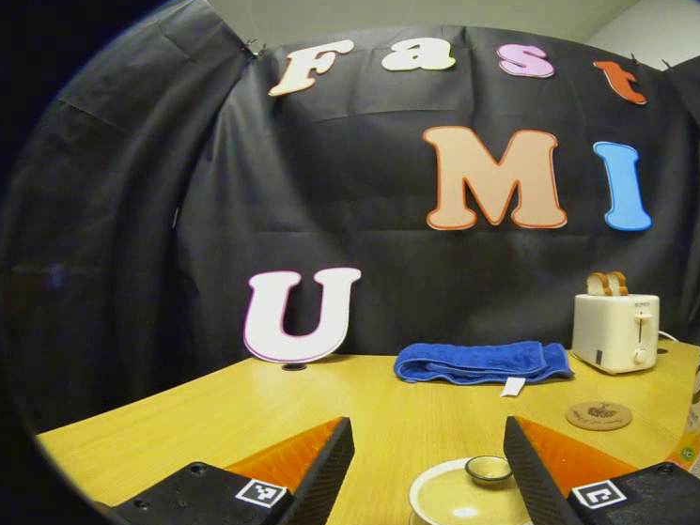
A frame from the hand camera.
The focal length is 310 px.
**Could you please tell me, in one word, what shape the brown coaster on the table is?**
Round

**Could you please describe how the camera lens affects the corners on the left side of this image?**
The left corners are darkened by the curved edge of the wide-angle lens view.

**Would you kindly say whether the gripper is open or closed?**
It is open.

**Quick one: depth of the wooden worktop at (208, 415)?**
Its depth is about 348 mm.

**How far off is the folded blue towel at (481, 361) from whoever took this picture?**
Its depth is about 534 mm.

